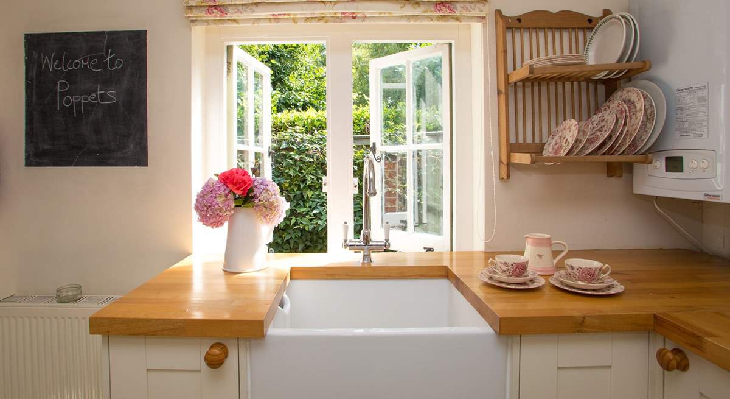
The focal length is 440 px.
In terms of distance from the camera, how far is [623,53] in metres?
1.52

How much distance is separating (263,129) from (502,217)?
3.89 feet

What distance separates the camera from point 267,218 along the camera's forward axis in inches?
56.5

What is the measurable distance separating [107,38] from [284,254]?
108 centimetres

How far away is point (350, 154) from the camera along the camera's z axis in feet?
6.18

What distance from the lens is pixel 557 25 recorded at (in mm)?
1699

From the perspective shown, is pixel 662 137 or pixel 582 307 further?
pixel 662 137

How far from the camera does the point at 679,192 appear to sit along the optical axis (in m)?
1.45

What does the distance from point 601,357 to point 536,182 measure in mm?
832

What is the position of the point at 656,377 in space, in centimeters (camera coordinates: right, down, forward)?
(69, 42, 105)

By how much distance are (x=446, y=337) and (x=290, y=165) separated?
3.20 metres

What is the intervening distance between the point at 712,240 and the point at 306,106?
400 centimetres

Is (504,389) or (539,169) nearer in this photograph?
(504,389)

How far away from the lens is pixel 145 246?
5.70 ft

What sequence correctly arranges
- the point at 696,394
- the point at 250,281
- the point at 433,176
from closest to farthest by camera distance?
the point at 696,394, the point at 250,281, the point at 433,176

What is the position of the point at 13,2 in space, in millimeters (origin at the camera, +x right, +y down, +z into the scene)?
(-1377, -772, 1729)

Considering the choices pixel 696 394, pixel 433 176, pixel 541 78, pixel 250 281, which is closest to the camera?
pixel 696 394

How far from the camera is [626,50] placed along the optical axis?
1.52m

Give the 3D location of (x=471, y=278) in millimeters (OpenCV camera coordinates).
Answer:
(331, 243, 1368)

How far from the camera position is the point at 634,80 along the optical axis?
1.65 m

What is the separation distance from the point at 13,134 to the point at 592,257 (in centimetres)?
227

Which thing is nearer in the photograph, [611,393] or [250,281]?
[611,393]

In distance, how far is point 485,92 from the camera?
5.63ft
